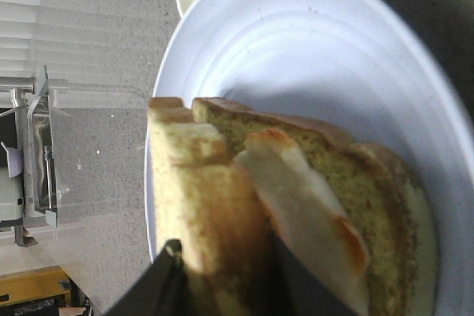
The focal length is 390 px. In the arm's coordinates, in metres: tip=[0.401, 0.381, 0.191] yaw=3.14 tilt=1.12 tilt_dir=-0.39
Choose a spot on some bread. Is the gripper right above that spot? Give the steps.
Bread: at (381, 195)
Going straight down, the gripper lands at: (311, 252)
Offset right in the image ≈ 0.019 m
Offset up in the image ≈ 0.019 m
Image right, in the arm's axes = (cos(yaw), sin(yaw)) = (cos(3.14), sin(3.14)) = (-1.000, 0.002)
Image up, in the arm's axes = (-sin(yaw), cos(yaw)) = (-0.002, -1.000)
Move = offset right * image right + offset up * image up = 0.019 * (-1.000, 0.002) + 0.019 * (-0.002, -1.000) = (-0.019, -0.019) m
New position = tip + move = (0.401, 0.381) + (-0.019, -0.019) = (0.382, 0.362) m
Length of the move = sqrt((-0.019)^2 + (-0.019)^2) = 0.027 m
Lined up (within 0.02 m)? 0.027 >= 0.02, so no
